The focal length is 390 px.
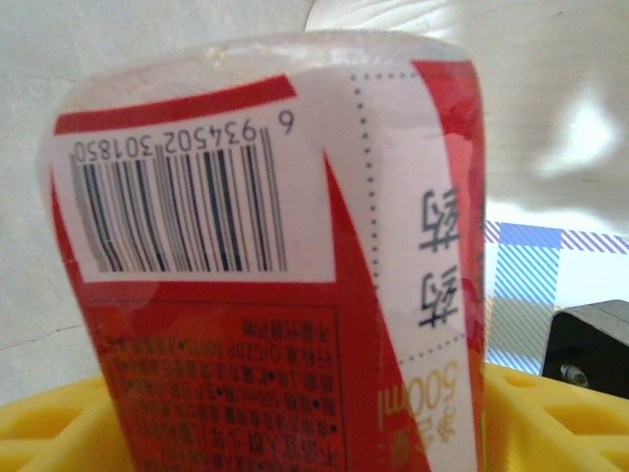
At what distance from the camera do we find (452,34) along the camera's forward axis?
0.23 meters

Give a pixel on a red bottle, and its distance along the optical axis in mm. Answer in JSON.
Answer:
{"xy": [257, 295], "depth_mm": 55}

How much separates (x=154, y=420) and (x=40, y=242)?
0.15 metres

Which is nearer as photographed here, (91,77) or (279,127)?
(279,127)

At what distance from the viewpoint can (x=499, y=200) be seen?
0.26m

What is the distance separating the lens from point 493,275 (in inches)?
25.38

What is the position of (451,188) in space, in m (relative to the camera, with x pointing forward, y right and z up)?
(0.054, 0.020, 0.007)

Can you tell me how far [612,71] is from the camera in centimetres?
18.1

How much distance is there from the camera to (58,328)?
187 millimetres

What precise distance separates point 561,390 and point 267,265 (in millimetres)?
63

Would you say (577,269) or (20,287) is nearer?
(20,287)

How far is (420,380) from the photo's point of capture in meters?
0.06

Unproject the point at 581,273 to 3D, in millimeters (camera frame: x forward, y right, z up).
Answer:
(573, 409, -55)

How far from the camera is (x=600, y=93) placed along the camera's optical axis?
188 mm

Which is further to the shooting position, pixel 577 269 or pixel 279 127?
pixel 577 269

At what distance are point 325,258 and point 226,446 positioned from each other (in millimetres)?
35

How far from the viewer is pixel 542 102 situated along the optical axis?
207mm

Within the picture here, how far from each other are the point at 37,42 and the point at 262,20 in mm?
154
